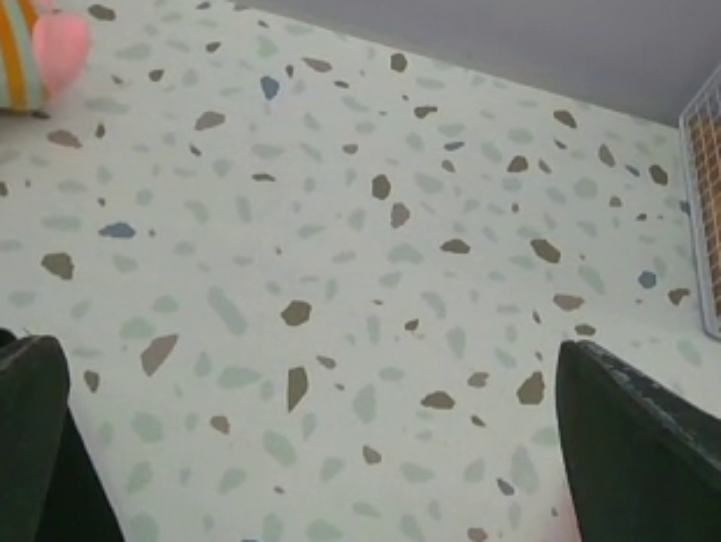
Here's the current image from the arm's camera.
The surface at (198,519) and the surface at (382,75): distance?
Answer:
approx. 0.336 meters
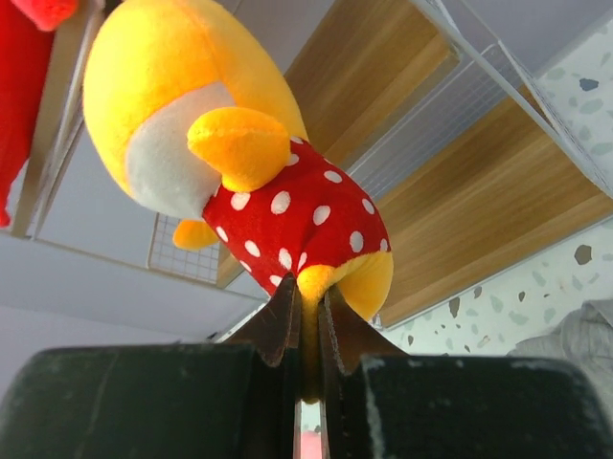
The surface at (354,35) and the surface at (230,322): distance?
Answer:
approx. 0.774 meters
